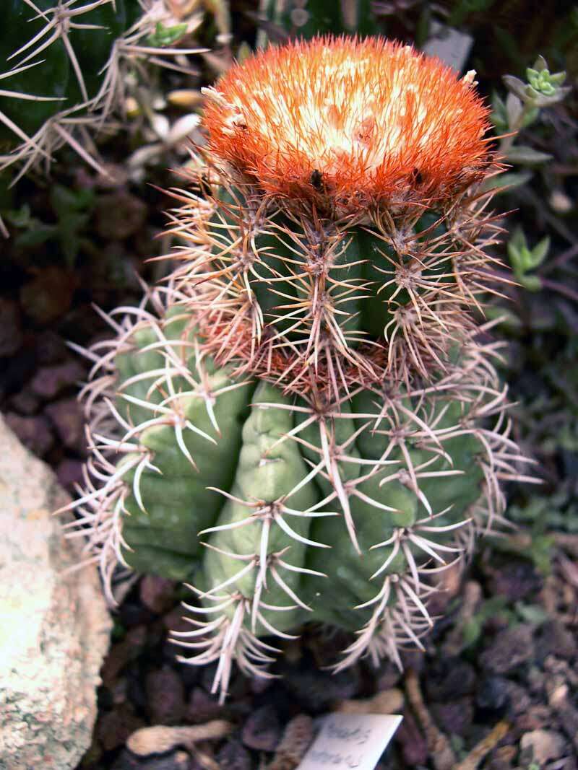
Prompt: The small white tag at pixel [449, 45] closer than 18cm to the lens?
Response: No.

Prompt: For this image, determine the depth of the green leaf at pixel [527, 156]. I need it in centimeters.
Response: 39

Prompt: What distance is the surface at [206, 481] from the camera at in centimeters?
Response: 34

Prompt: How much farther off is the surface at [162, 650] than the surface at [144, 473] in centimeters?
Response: 5

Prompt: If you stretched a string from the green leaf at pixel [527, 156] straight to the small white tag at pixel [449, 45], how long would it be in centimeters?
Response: 5

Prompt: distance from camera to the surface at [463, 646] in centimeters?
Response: 41

